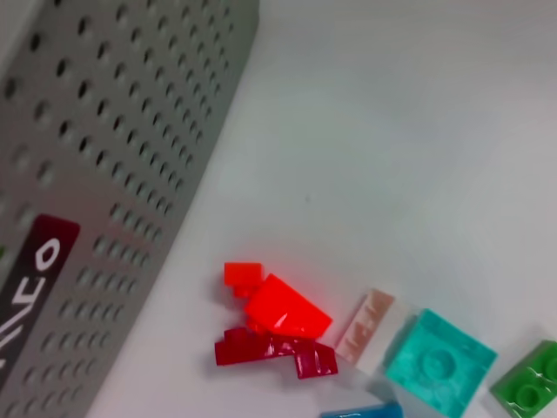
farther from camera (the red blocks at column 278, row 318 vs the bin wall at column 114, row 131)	The red blocks
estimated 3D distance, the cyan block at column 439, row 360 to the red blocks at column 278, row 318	6.5 cm
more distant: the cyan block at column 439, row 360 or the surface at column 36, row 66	The cyan block at column 439, row 360
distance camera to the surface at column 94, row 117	12.8 cm
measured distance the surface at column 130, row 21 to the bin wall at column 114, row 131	2.8 cm
